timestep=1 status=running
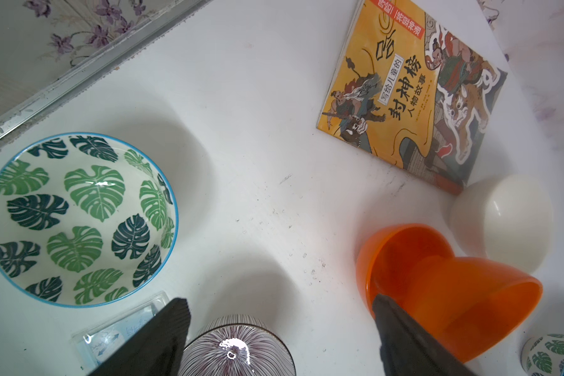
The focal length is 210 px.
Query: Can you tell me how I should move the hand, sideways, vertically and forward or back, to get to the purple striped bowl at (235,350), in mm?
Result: left 49 / down 157 / forward 64
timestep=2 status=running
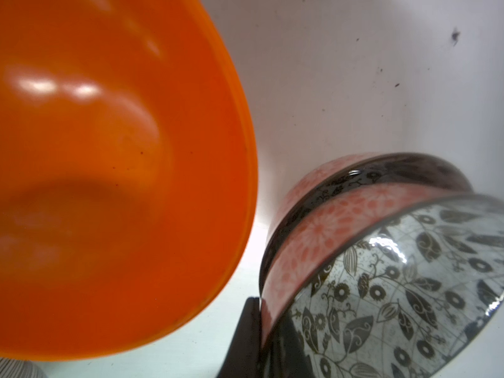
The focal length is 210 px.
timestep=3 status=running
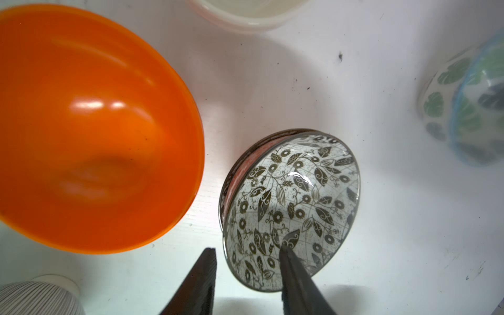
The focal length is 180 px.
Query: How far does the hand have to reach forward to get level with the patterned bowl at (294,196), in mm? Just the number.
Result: 76
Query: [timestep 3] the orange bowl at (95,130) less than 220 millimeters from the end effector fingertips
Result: yes
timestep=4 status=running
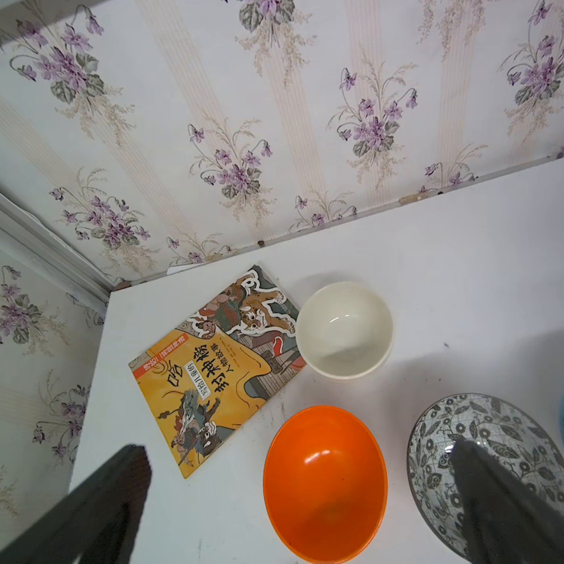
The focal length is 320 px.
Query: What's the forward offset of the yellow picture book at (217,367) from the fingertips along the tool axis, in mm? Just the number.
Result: 276
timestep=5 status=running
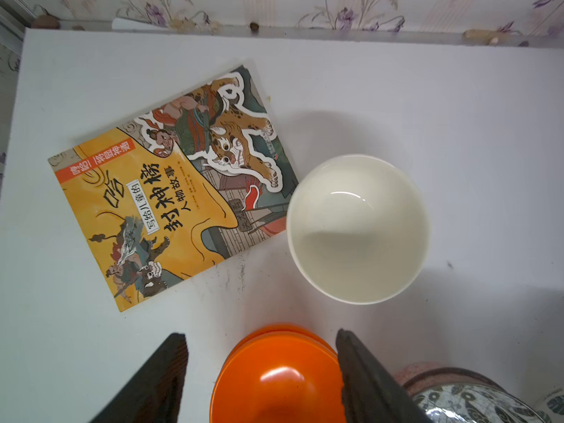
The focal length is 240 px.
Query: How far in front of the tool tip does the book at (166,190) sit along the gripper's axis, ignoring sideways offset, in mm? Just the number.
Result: 175
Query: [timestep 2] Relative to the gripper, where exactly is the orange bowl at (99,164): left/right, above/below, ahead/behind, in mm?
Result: left 75 / up 53 / forward 27
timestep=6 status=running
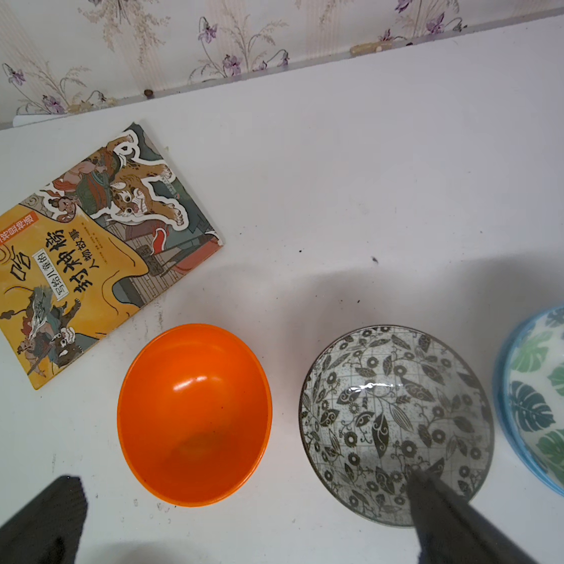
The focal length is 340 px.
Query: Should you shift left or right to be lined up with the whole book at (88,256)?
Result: left
